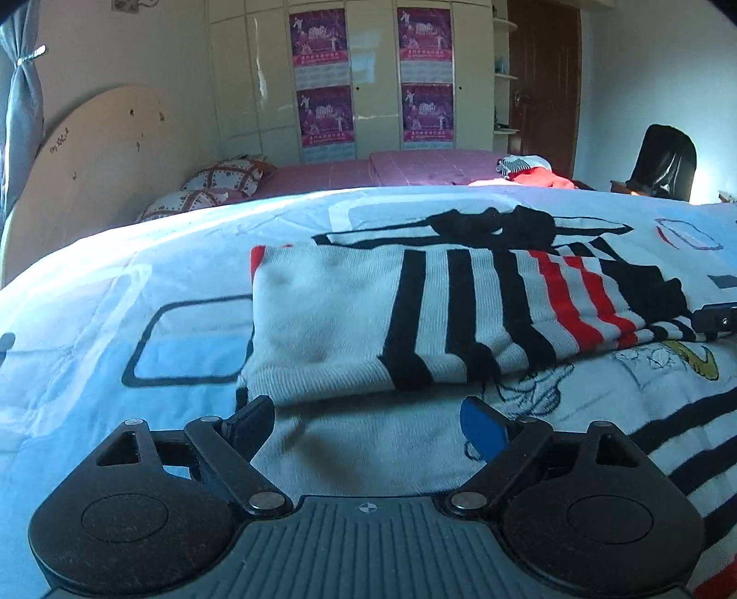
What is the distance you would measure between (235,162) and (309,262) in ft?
5.258

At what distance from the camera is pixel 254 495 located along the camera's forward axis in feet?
0.215

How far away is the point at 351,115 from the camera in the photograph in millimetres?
2142

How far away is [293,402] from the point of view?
0.511 feet

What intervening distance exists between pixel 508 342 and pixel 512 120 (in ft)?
10.992

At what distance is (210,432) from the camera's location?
0.291 feet

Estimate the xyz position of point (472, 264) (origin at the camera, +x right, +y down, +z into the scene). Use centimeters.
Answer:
(7.5, -4.5, 24.3)

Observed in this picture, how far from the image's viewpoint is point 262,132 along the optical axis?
6.945 ft

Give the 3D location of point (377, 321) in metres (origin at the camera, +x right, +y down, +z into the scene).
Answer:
(0.004, -0.002, 0.196)

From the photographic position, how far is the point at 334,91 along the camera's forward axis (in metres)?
2.015

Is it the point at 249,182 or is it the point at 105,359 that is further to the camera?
the point at 249,182

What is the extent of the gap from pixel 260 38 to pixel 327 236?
95.49 inches

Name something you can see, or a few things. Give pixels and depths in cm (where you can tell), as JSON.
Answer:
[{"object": "dark chair", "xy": [663, 159]}, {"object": "light blue printed bed cover", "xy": [92, 295], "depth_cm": 26.9}, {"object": "white knit sweater", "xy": [332, 317], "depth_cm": 19.6}]

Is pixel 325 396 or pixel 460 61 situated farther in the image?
pixel 460 61

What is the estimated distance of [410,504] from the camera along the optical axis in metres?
0.065

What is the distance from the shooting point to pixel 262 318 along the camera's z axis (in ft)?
0.645

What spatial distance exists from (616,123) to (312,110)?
106.66 inches

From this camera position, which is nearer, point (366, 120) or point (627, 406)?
point (627, 406)
